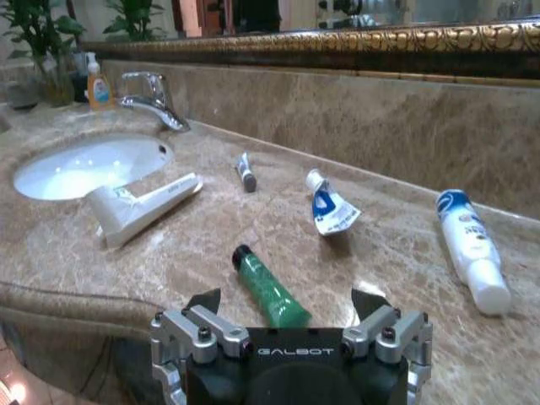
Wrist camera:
Q1. Estimate the distance from the camera to the green tube at (267, 289). Give it in millimetres.
A1. 267mm

Q2. Looking at this photo, what's the depth of the surface at (522, 362), in millimetres?
A2. 214mm

Q3. Any idea how far the surface at (456, 58) is from the surface at (386, 76), in millimetres?
A3. 95mm

Q4. Compared to the surface at (479, 100), how much farther from the lens is the surface at (312, 106), in millimetres?
A4. 187mm

Q5. I need to know: is the surface at (215, 72) nearer the camera than the surface at (17, 85) is?
A5. yes

